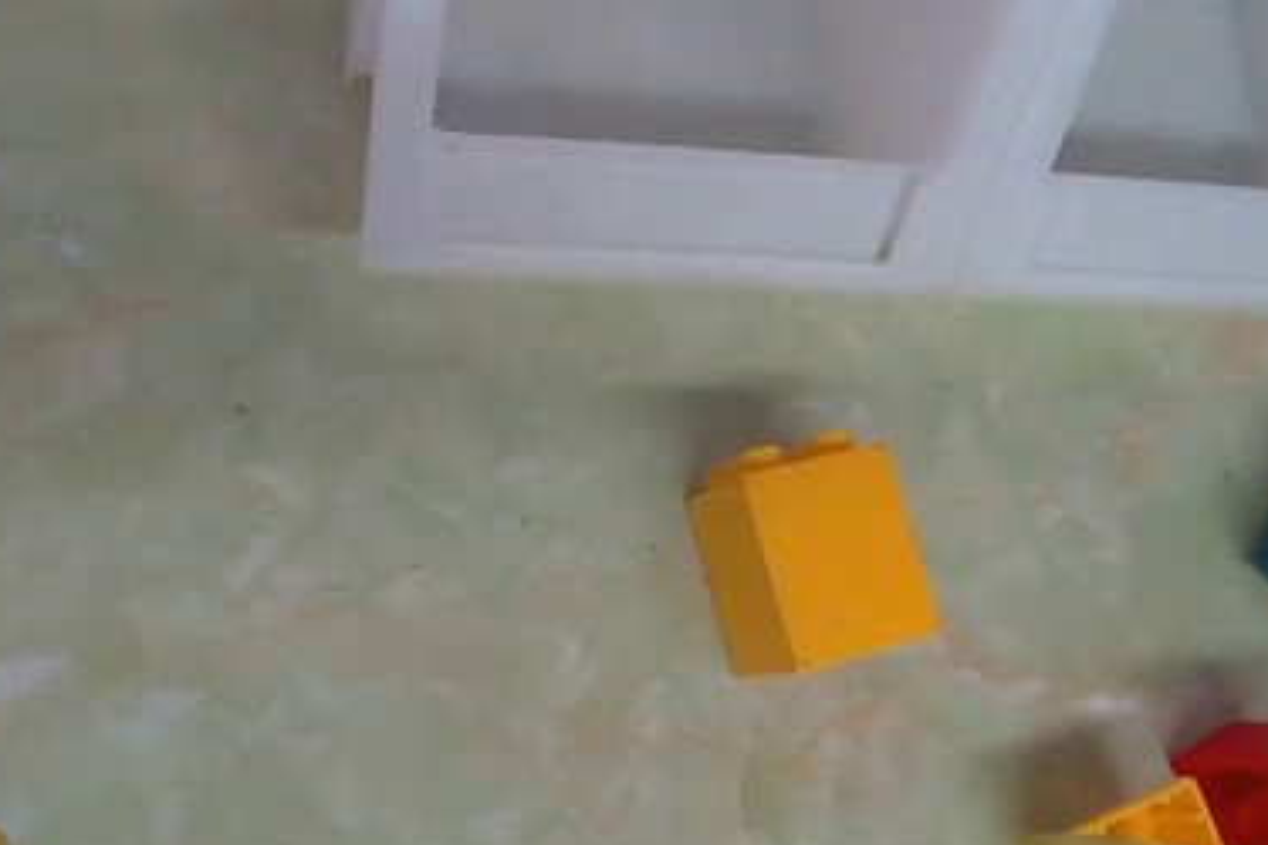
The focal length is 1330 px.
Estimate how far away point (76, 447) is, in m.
0.26
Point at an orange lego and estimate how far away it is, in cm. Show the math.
Location: (816, 556)
Opposite edges: (780, 449), (840, 660)
Size in pixels = √((840 - 780)² + (660 - 449)²) = 219 px
True size ≈ 4.1 cm
Depth = focal length · true size / size in pixels = 1330 · 4.1 / 219 = 24.9 cm
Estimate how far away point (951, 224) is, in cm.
26.1
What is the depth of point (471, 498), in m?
0.27
